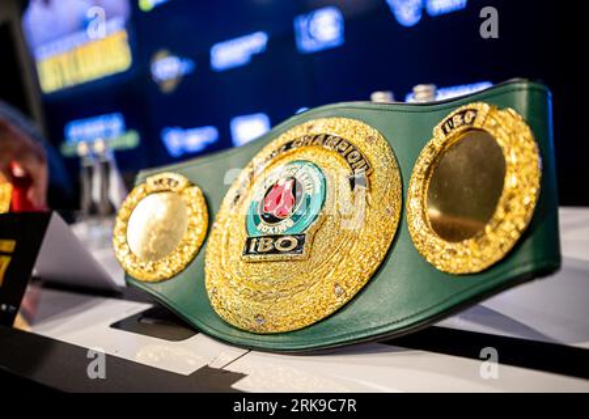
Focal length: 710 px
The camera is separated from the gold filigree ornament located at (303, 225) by 31.1 inches.
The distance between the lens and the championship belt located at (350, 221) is 30.3 inches.
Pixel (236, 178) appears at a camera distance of 35.7 inches.
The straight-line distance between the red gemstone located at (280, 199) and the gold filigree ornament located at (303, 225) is 1.9 inches.
